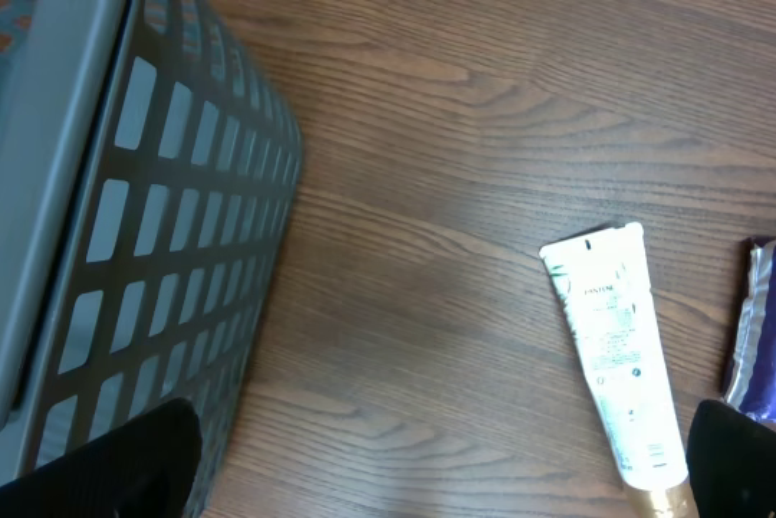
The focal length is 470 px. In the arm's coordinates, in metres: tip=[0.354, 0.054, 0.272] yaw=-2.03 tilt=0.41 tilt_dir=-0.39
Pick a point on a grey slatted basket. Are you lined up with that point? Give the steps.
Grey slatted basket: pixel (161, 216)
Going straight down, the gripper lands at: (445, 288)
Offset right in the image ~ -0.103 m
Offset up in the image ~ 0.045 m
Image right, in the arm's axes = (cos(yaw), sin(yaw)) = (cos(-2.03), sin(-2.03)) = (-0.443, -0.896)
Image up, in the arm's axes = (-sin(yaw), cos(yaw)) = (0.896, -0.443)
Move = offset right * image right + offset up * image up = -0.103 * (-0.443, -0.896) + 0.045 * (0.896, -0.443) = (0.086, 0.072) m
New position = tip + move = (0.354, 0.054) + (0.086, 0.072) = (0.440, 0.126) m
Distance to move = sqrt(0.086**2 + 0.072**2) = 0.112 m
Lined up (within 0.02 m)? 0.112 >= 0.02, so no
